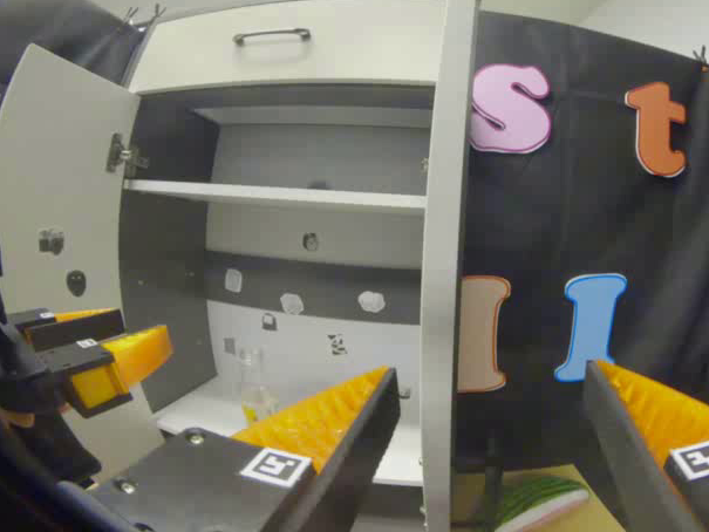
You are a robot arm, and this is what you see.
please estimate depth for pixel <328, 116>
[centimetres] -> 60.7 centimetres
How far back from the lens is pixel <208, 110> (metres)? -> 0.635 metres
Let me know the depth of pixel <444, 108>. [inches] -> 6.2 inches
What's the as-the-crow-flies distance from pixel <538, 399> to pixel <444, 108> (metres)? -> 0.865 metres
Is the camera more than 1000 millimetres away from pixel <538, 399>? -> no
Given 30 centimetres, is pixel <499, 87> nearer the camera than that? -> no
